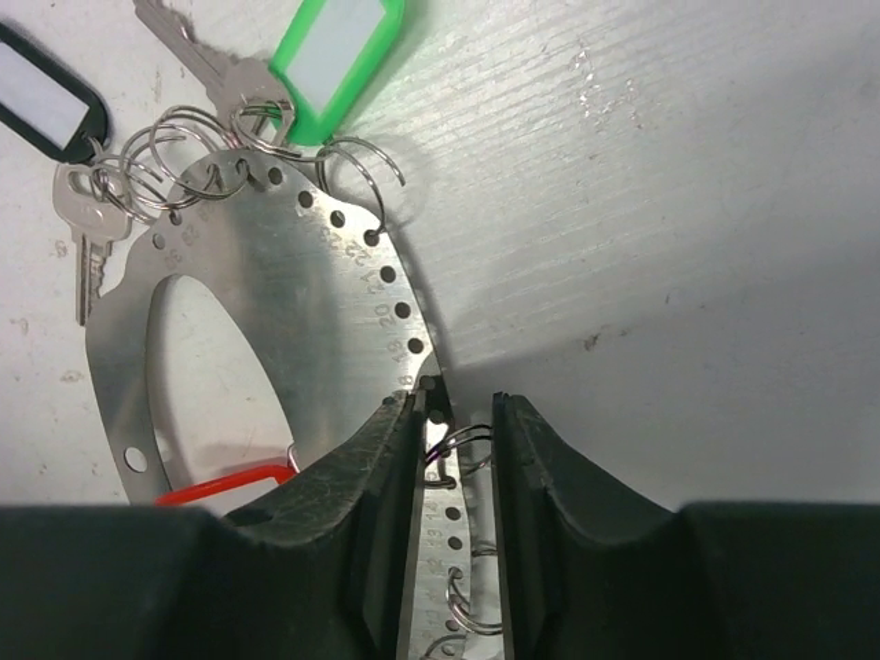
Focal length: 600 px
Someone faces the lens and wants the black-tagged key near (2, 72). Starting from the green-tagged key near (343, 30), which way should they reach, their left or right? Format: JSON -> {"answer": "right"}
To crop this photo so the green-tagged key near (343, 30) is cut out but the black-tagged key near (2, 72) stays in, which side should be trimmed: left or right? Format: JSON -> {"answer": "right"}
